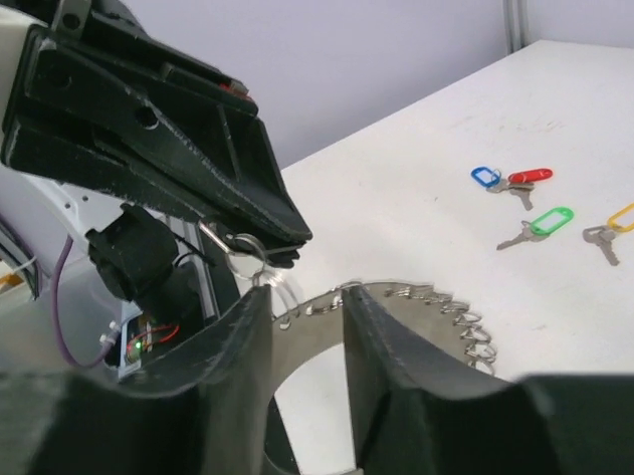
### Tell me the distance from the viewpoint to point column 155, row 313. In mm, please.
524 millimeters

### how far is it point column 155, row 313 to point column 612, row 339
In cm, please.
46.6 centimeters

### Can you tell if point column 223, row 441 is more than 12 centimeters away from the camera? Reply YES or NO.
NO

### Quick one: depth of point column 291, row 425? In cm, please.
37.3 centimeters

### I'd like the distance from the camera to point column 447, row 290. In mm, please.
431 millimeters

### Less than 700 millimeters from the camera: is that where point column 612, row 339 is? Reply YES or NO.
YES

